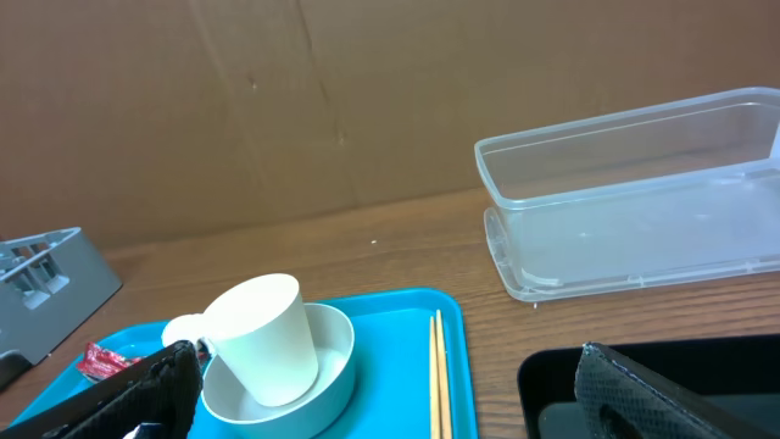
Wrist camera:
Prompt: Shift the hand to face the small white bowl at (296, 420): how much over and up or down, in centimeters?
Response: Left by 6.2 centimeters and down by 16.6 centimeters

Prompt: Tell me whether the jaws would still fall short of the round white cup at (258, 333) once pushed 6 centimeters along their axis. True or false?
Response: True

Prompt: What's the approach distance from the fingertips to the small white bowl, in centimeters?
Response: 11.5 centimeters

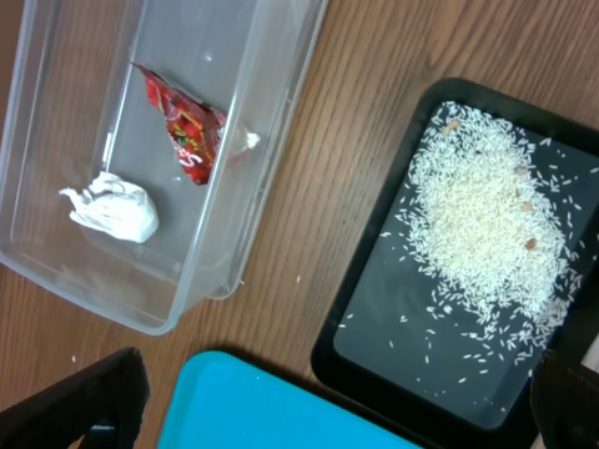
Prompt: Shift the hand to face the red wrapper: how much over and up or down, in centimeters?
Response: Left by 12.3 centimeters and up by 0.8 centimeters

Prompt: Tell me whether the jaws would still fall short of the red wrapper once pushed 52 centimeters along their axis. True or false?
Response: False

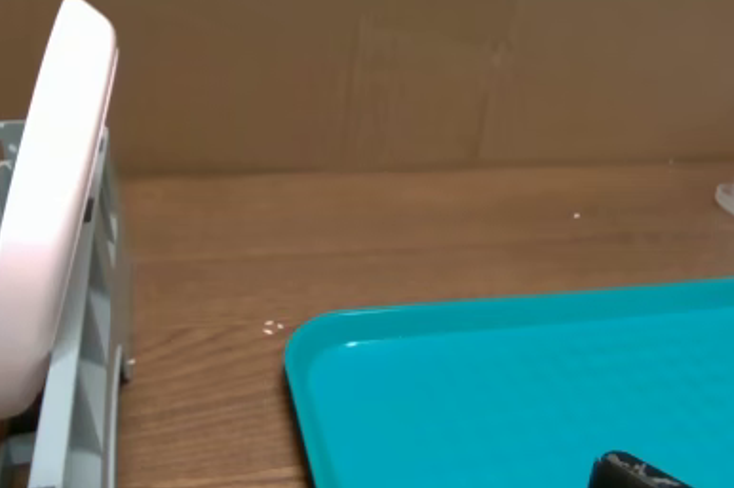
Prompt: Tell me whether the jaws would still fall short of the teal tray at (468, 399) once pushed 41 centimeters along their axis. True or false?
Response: False

